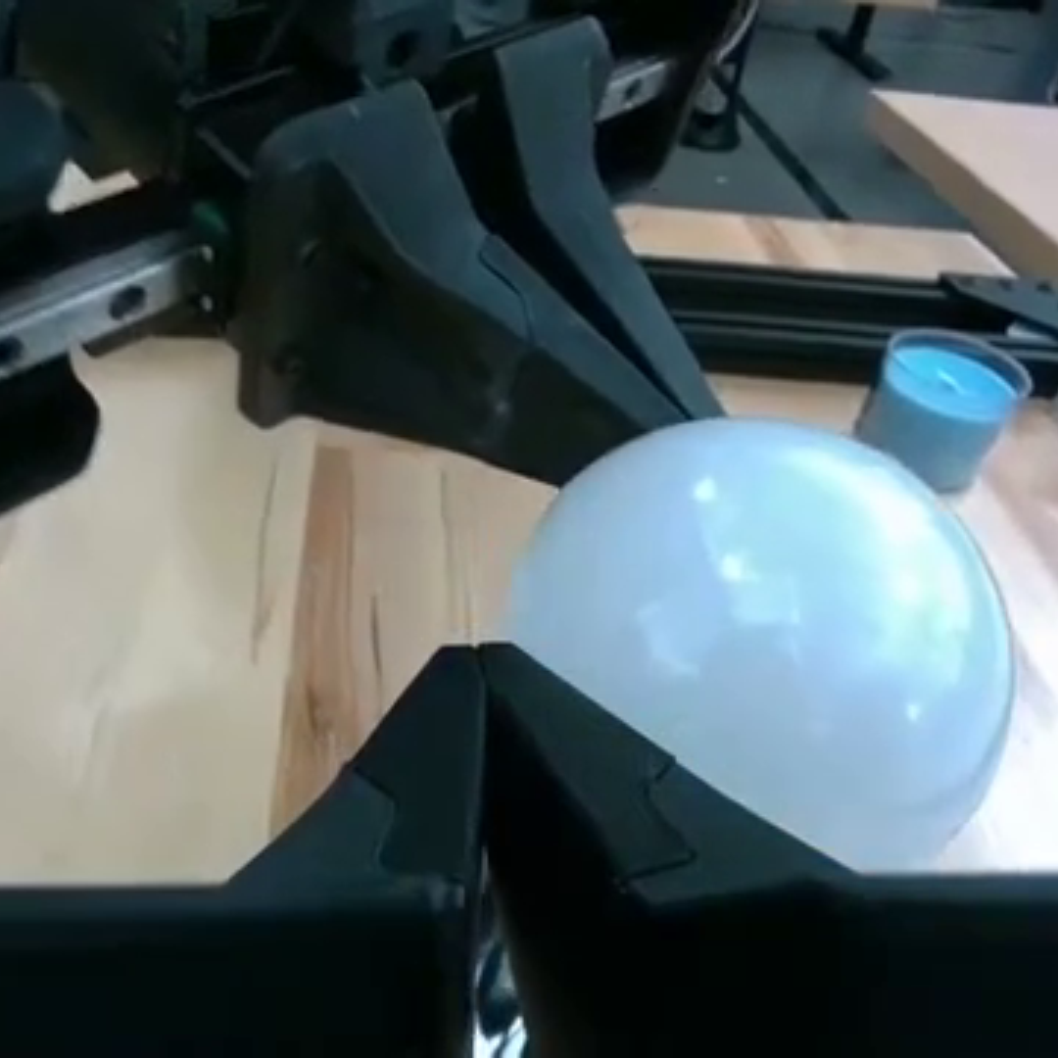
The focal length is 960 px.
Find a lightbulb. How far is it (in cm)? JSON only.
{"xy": [753, 598], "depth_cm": 11.3}
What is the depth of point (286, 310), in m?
0.146
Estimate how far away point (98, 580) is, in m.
0.289
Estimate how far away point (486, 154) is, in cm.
14.9
